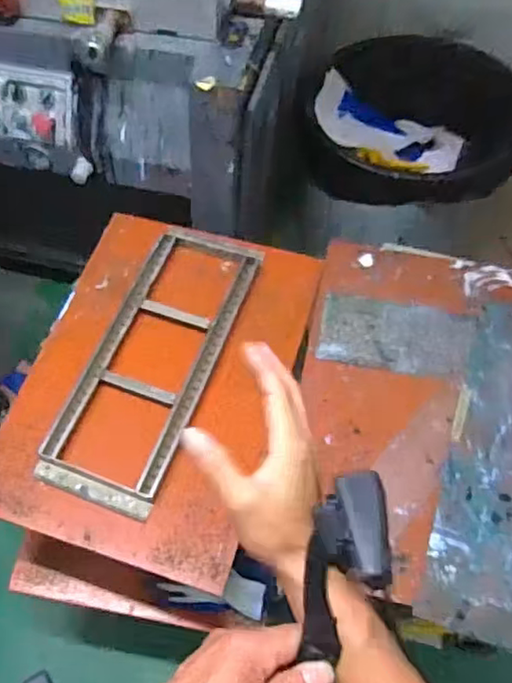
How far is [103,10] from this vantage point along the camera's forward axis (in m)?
1.063

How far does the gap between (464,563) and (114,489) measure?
1.725 ft

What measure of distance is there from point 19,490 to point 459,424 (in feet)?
2.338

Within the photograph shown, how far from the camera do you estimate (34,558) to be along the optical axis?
1.075 meters

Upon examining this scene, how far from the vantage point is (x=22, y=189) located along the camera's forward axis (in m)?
1.760

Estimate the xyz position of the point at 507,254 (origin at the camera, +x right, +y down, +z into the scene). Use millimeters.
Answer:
(766, -254, 2099)

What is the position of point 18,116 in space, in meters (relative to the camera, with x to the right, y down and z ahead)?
(-0.466, -0.427, 1.172)

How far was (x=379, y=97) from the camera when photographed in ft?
5.741

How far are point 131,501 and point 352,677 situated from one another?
606 millimetres

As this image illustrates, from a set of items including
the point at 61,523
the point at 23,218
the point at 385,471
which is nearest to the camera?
the point at 61,523

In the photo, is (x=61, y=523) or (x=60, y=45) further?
(x=60, y=45)

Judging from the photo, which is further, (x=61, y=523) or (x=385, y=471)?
(x=385, y=471)

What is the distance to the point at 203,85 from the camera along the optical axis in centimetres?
100.0

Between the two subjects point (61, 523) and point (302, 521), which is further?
point (61, 523)

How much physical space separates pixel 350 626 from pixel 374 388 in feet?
2.270

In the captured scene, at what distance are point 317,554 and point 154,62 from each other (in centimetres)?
95.0

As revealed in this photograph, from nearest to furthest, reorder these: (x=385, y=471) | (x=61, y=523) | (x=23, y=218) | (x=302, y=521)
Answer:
(x=302, y=521)
(x=61, y=523)
(x=385, y=471)
(x=23, y=218)

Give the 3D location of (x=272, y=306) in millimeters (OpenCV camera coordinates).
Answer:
(20, -55, 1145)

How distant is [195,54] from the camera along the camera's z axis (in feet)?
3.507

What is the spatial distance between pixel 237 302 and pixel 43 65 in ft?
1.825

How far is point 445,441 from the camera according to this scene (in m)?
1.013

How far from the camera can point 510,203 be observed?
2.067 meters

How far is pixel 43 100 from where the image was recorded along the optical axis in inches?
45.05
